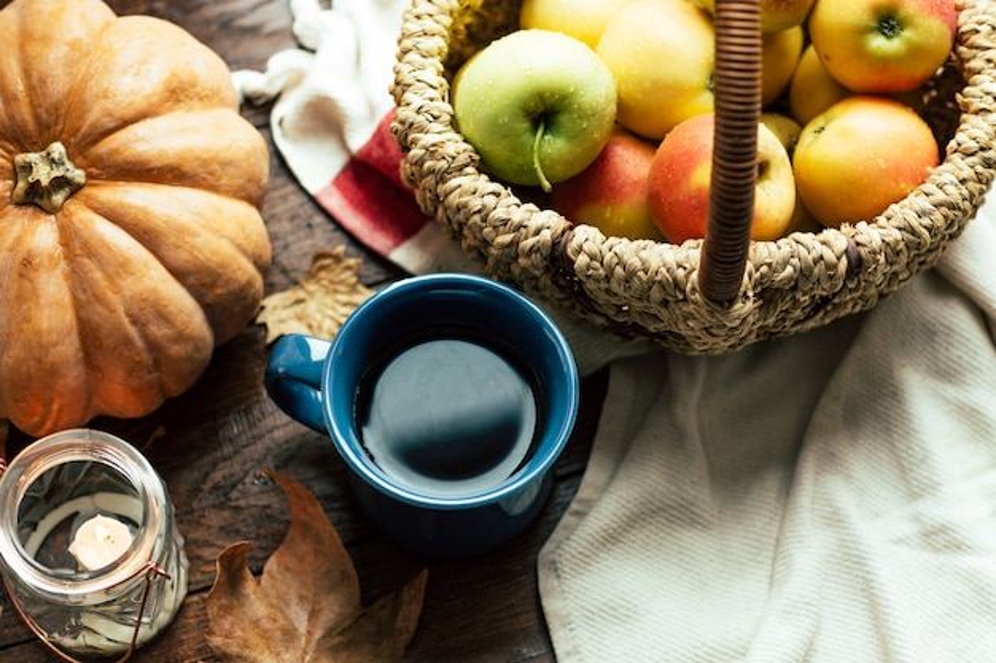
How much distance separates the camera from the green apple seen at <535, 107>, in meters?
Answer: Around 0.696 m.
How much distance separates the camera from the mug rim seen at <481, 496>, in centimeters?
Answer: Approximately 67.7 cm.
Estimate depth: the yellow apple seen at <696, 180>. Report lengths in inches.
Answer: That's 27.0 in.
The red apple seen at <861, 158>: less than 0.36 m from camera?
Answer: no
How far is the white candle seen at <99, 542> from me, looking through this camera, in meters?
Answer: I'd estimate 0.720 m.
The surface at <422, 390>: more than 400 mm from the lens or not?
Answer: yes
